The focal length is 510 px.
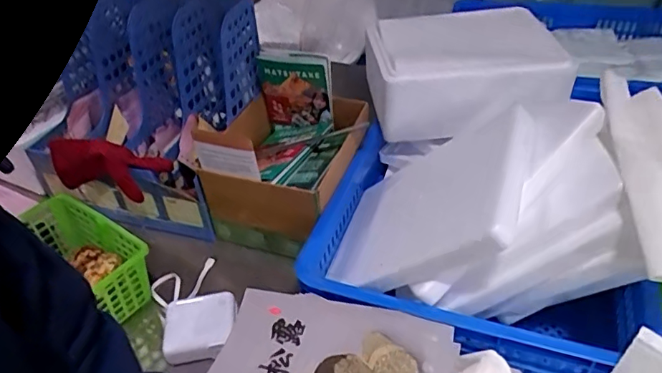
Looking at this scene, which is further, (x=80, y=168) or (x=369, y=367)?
(x=80, y=168)

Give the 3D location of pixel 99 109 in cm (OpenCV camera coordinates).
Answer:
(-39.6, -13.3, 87.4)

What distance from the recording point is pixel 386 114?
81.1cm

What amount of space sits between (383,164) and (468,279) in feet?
1.055

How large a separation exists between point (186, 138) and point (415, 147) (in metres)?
0.369

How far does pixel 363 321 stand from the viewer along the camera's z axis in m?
0.571

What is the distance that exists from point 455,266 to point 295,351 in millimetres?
196

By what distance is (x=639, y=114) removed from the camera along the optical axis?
0.587 meters

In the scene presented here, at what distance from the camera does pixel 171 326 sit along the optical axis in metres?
0.648

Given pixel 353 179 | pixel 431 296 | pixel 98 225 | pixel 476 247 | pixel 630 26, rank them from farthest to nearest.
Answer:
pixel 630 26
pixel 353 179
pixel 98 225
pixel 431 296
pixel 476 247

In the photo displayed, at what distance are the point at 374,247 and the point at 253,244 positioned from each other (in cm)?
18.7

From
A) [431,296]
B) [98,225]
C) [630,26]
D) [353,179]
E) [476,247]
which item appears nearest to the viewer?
[476,247]

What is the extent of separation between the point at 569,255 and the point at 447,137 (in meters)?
0.310

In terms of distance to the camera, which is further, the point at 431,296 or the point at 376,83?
the point at 376,83

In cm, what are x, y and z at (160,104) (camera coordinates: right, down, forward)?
(-28.9, -14.0, 86.7)

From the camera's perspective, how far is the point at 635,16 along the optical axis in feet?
3.880

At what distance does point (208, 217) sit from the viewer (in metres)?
0.763

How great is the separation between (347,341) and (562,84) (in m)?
0.448

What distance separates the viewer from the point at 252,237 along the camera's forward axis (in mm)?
762

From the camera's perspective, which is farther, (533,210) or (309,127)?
(309,127)

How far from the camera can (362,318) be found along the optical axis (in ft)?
1.882

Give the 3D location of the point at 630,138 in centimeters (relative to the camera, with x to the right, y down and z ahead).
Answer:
(35.1, -5.6, 59.7)

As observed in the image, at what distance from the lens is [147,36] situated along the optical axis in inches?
31.51
